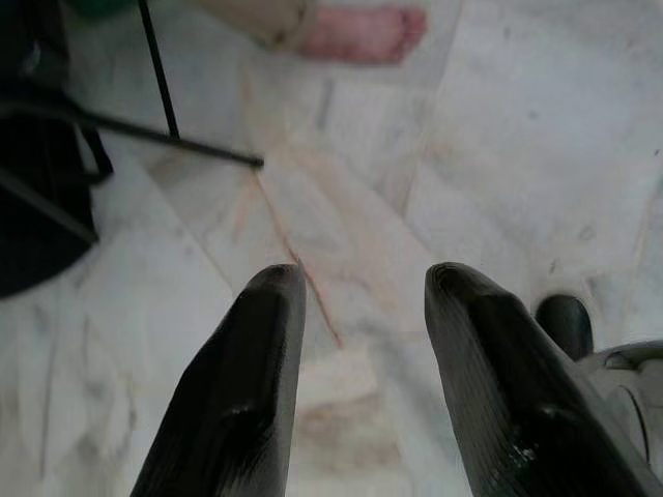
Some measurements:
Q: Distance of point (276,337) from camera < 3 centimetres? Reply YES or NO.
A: NO
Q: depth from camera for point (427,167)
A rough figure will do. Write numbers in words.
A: Sixty-eight centimetres
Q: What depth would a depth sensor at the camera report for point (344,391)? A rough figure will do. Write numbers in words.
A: Sixty-nine centimetres
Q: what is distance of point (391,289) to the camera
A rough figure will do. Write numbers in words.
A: Sixty-eight centimetres
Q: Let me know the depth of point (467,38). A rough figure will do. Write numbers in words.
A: Sixty-nine centimetres
